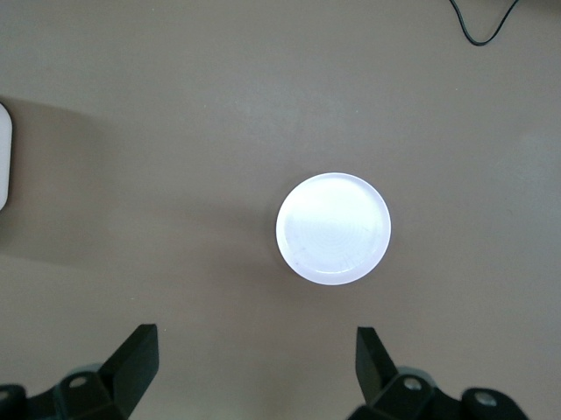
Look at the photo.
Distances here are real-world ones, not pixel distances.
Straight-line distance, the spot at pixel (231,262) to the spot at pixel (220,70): 12.2 in.
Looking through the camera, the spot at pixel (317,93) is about 20.9 in away.
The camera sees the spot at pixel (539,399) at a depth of 23.9 in.
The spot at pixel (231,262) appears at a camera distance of 22.5 in.
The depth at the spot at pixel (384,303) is 22.9 in.
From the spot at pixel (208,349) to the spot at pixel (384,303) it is 12.5 in.
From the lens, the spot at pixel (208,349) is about 23.3 in away.
